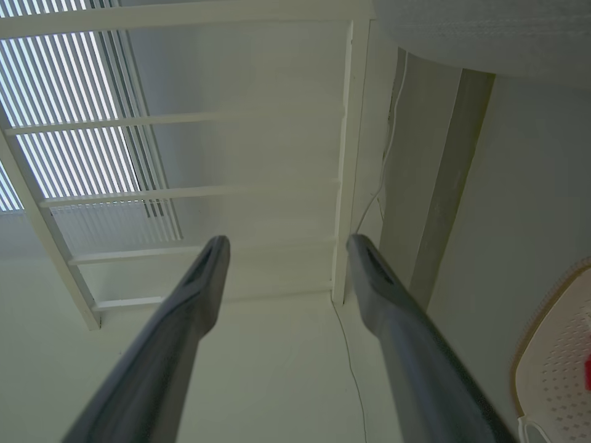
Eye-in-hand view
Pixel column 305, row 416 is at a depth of 93.0 cm.
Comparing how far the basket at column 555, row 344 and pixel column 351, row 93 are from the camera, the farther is pixel column 351, row 93.
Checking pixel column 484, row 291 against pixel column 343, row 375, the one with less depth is pixel column 484, row 291.
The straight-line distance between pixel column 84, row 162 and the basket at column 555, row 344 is 100.0 cm.
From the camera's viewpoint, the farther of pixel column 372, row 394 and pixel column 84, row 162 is pixel column 372, row 394.
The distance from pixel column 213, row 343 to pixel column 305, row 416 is 36.7 cm.
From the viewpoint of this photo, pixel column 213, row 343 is 95.5 cm away.
